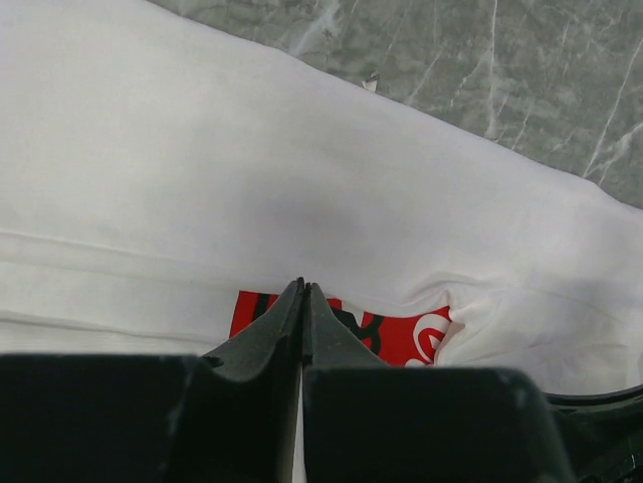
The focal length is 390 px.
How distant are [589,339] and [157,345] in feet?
1.137

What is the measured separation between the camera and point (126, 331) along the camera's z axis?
0.639ft

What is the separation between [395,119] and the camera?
0.230 meters

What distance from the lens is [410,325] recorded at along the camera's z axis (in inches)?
10.24

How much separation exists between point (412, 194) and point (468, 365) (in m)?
0.136

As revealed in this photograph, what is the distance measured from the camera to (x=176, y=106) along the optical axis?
0.610 ft

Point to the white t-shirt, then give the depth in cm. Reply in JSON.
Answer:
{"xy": [302, 170], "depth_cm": 21.5}

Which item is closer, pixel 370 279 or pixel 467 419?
pixel 467 419

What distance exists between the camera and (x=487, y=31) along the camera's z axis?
9.63 inches

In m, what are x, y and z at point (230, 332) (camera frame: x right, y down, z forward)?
(-0.049, 0.048, 0.215)

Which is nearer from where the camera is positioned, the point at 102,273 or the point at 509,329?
the point at 102,273

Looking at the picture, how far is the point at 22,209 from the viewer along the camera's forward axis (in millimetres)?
170

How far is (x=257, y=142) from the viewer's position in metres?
0.203

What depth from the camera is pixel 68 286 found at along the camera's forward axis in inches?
7.17

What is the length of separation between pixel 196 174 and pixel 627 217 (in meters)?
0.348

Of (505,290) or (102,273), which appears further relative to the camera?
(505,290)

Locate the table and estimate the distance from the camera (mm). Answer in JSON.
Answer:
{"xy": [522, 60], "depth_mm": 259}

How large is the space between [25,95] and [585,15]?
34.2cm

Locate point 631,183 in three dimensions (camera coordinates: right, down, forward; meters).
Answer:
(0.259, -0.050, 0.323)
